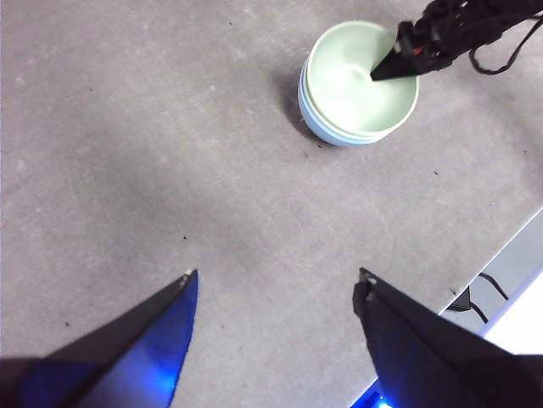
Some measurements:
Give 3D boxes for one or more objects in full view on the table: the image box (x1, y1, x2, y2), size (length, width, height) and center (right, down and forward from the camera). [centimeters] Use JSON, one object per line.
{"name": "blue bowl", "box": [298, 63, 373, 146], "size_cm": [12.0, 3.6, 7.2], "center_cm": [6.6, -9.9, 50.3]}

